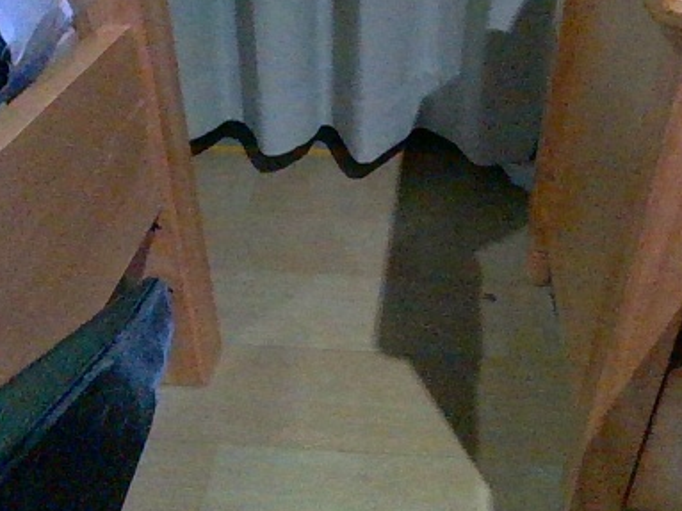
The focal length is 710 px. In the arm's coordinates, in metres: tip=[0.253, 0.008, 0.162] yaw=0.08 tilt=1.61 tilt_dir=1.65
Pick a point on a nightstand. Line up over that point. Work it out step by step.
Nightstand: pixel (656, 79)
Where the gripper would land: below the image
Offset right in the image ≈ 0.132 m
Offset up in the image ≈ 0.263 m
Image right, in the arm's axes = (cos(yaw), sin(yaw)) = (cos(0.08), sin(0.08)) = (0.997, 0.080)
Image up, in the arm's axes = (-sin(yaw), cos(yaw)) = (-0.080, 0.997)
Move = offset right × image right + offset up × image up = 0.132 × (0.997, 0.080) + 0.263 × (-0.080, 0.997) = (0.111, 0.273) m
Target = tip + move = (0.253, 0.008) + (0.111, 0.273) = (0.364, 0.281) m
Distance to move = √(0.111² + 0.273²) = 0.295 m
Lined up to begin with (within 0.02 m)? 0.295 ≥ 0.02, so no
